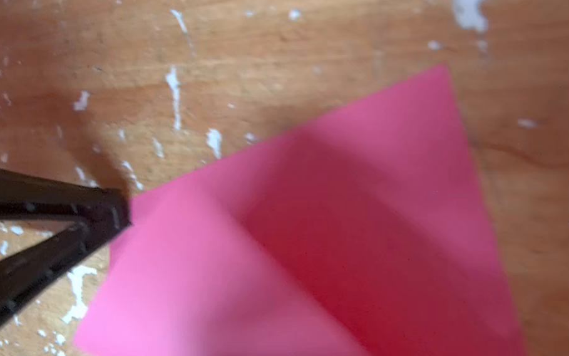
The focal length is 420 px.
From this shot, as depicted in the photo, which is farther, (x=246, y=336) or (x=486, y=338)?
(x=246, y=336)

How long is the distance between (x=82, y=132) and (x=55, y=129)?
0.02 metres

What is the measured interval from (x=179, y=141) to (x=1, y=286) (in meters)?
0.08

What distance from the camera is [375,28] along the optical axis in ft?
0.41

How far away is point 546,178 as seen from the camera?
0.347 feet

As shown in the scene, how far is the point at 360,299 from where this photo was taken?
13.0cm

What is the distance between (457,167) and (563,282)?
0.04 metres

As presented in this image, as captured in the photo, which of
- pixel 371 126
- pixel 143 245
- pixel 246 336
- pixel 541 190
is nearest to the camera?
pixel 541 190

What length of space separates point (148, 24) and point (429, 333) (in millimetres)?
143

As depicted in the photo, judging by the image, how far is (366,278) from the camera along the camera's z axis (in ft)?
0.42

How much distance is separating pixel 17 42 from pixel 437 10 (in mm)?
190

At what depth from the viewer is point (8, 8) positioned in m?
0.21

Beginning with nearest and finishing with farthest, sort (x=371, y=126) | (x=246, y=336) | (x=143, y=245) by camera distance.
1. (x=371, y=126)
2. (x=246, y=336)
3. (x=143, y=245)

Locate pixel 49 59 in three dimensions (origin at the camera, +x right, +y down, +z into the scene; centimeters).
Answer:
(-10.5, -4.9, 19.6)

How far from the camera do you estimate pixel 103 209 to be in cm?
16.6

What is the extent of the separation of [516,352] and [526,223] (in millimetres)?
33

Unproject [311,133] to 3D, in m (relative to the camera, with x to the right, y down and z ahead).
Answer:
(0.009, -0.013, 0.136)

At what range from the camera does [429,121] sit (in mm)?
119

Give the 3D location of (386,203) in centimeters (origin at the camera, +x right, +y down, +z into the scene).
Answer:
(3.1, 0.7, 12.6)

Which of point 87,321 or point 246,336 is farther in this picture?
point 87,321

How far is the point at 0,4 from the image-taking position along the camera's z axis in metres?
0.21

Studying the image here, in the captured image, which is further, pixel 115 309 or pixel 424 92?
pixel 115 309

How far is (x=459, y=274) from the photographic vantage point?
0.12 meters
